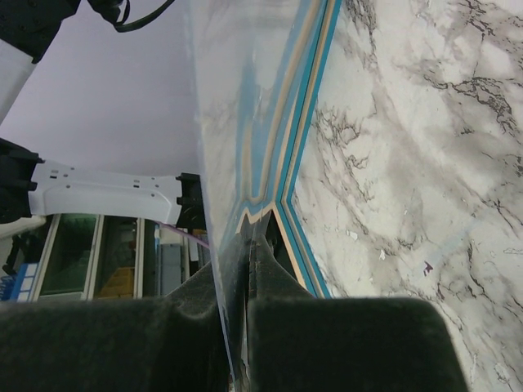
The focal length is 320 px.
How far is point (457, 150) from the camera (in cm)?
17.4
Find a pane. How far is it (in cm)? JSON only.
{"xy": [66, 271], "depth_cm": 235.9}
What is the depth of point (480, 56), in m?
0.158
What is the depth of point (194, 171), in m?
0.869
